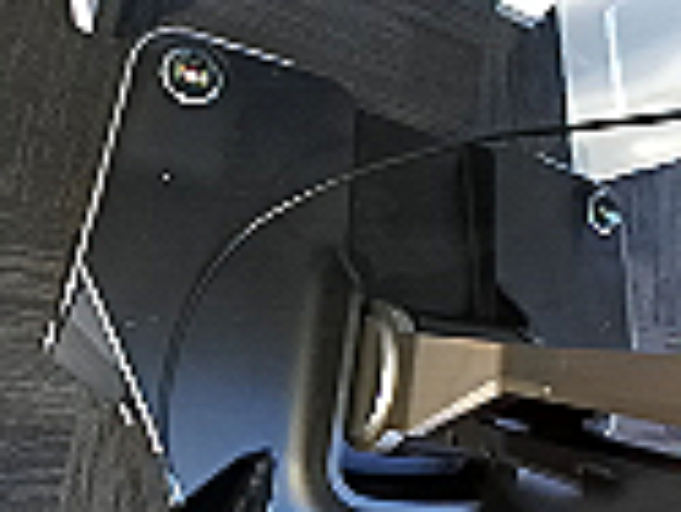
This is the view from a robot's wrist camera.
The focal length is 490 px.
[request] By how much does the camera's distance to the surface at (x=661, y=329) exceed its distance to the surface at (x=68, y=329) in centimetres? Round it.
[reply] by 69 cm
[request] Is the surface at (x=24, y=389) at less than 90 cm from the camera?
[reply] yes
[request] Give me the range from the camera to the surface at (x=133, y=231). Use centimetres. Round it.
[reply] Close to 41 cm.
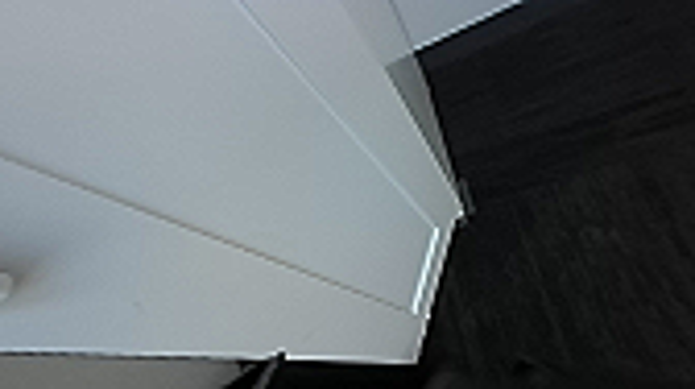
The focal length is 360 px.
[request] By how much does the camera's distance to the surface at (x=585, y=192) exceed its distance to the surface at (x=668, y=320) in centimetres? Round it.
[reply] by 15 cm
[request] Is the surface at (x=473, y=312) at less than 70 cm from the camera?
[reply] no
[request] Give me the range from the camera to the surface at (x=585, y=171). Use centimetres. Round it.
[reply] Close to 88 cm.
